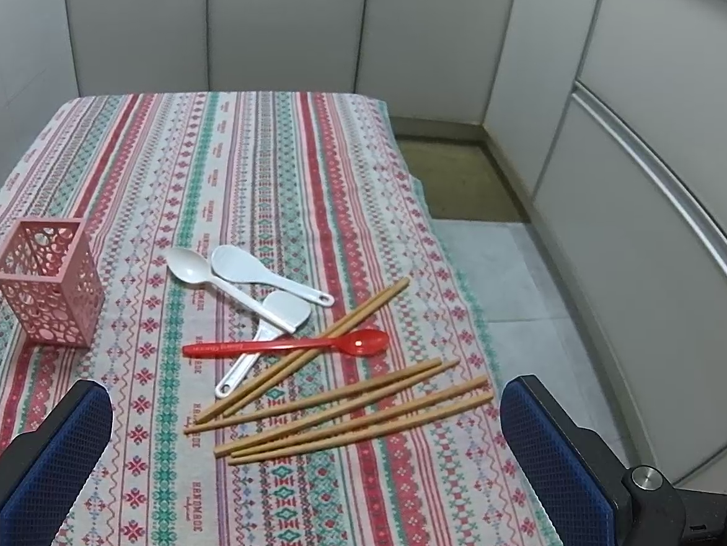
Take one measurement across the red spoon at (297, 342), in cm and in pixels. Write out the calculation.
Real span ~ 18.0 cm
Edge pixels: (191, 344), (388, 342)
Span in the image = sqrt((388 - 191)**2 + (344 - 342)**2) = 197 px
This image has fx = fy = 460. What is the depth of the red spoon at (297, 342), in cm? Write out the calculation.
Distance from the camera = focal length * real span / span in the image = 460 * 18.0 / 197 = 42.0 cm
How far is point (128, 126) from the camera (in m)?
0.694
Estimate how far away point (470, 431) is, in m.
0.357
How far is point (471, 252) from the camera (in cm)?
99.2
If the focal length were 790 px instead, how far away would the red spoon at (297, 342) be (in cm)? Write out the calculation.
Distance from the camera = focal length * real span / span in the image = 790 * 18.0 / 197 = 72.2 cm
